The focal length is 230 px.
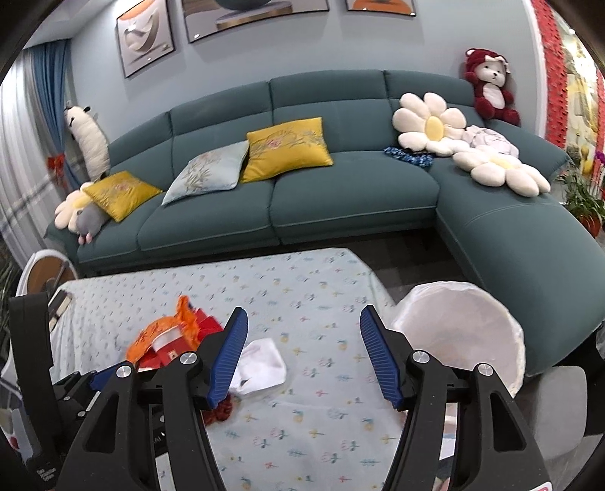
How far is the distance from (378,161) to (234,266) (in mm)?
810

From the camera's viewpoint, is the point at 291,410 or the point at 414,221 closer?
the point at 291,410

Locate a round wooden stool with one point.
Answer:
(42, 276)

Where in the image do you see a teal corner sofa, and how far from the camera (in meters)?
(340, 196), 0.861 meters

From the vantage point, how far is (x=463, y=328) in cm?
38.4

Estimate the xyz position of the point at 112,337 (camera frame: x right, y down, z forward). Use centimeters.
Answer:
(-47.3, 20.8, 40.7)

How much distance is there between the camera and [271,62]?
1.122 m

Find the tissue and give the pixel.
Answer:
[261, 366]

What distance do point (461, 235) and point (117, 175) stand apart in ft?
6.326

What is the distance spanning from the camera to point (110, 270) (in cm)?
107.4

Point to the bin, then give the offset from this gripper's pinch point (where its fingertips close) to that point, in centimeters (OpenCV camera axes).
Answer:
[461,332], offset (32.8, 12.9, 25.9)

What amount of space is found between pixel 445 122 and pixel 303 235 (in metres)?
1.124

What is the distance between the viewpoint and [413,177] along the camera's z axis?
863 mm

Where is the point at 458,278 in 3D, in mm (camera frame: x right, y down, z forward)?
(719, 117, 921)

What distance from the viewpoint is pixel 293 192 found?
2.978 ft

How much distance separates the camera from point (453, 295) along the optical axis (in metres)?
0.362

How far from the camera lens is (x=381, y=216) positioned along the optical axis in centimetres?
87.9

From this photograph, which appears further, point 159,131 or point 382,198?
point 159,131

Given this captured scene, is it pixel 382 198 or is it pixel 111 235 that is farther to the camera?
pixel 111 235

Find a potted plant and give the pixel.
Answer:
[582,204]

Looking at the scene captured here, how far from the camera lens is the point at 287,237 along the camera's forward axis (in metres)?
0.963

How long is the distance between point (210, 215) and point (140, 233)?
0.427 meters
